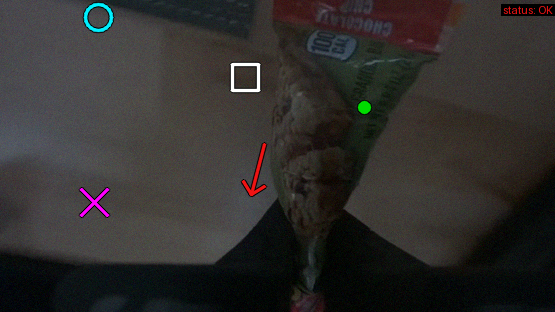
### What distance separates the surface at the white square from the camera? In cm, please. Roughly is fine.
14 centimeters

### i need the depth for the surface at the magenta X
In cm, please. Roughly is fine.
20 centimeters

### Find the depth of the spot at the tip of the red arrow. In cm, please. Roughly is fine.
18 centimeters

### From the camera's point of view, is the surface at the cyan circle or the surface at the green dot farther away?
the surface at the cyan circle

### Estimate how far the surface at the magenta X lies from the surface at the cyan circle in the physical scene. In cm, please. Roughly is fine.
13 centimeters

